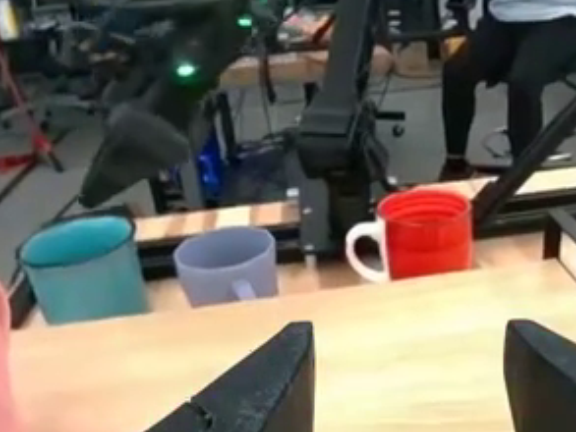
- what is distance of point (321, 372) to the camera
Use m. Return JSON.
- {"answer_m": 0.314}
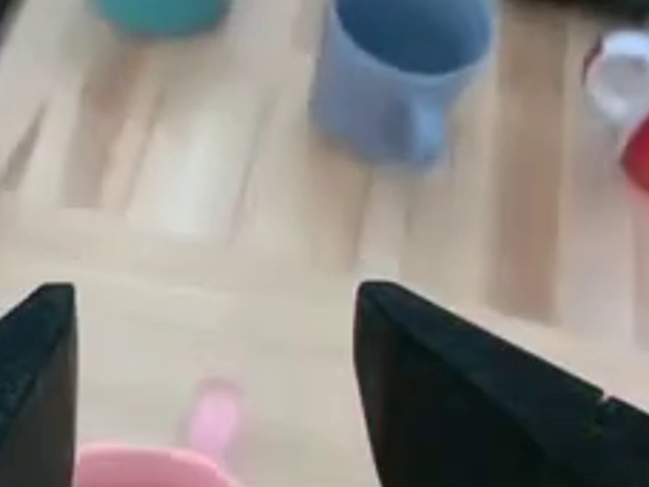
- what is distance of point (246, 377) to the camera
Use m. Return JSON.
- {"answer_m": 0.498}
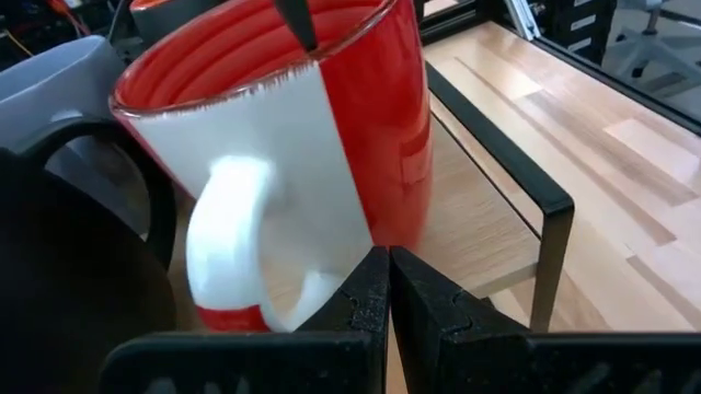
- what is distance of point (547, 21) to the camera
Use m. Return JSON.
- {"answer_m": 0.651}
